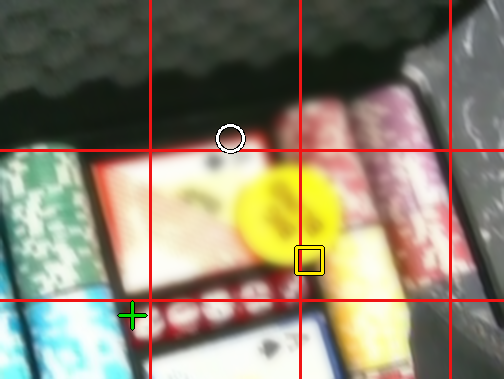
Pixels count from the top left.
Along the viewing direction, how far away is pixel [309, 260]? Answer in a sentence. In this image, the depth of pixel [309, 260] is roughly 0.380 m.
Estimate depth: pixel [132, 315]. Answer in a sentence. The depth of pixel [132, 315] is 0.341 m.
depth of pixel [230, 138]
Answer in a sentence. Looking through the camera, pixel [230, 138] is about 0.383 m away.
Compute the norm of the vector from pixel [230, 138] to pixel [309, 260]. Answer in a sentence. The Euclidean distance from pixel [230, 138] to pixel [309, 260] measures 0.075 m.
